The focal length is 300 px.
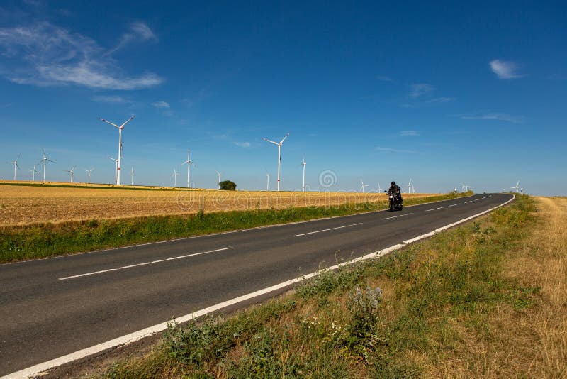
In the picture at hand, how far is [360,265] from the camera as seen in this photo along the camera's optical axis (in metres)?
6.81

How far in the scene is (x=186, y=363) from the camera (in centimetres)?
321

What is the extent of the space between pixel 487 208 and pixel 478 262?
77.4 ft

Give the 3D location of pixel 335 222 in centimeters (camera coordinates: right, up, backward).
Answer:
(309, -196, -1795)

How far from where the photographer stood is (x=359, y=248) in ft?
32.7

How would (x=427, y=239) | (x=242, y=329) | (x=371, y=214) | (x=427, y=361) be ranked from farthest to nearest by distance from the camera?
(x=371, y=214)
(x=427, y=239)
(x=242, y=329)
(x=427, y=361)

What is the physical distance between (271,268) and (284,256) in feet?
4.49

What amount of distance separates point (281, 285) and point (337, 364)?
3.21 metres

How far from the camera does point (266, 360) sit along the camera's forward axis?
3100mm

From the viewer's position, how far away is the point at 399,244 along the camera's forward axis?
1045 centimetres

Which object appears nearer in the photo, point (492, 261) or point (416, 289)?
point (416, 289)

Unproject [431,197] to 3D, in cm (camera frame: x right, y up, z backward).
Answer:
(2276, -126, -4656)

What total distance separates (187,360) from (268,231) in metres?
11.7

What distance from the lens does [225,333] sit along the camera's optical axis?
3707mm

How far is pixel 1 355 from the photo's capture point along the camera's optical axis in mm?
3678

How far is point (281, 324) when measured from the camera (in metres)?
4.03

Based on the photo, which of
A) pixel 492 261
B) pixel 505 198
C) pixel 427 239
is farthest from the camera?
pixel 505 198

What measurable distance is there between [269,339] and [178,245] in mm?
8469

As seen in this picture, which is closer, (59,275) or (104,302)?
(104,302)

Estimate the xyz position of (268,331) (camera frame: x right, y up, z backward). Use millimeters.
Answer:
(-176, -1712, -3660)

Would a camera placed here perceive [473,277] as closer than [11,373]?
No

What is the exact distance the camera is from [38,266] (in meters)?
8.26

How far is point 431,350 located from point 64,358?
4303mm
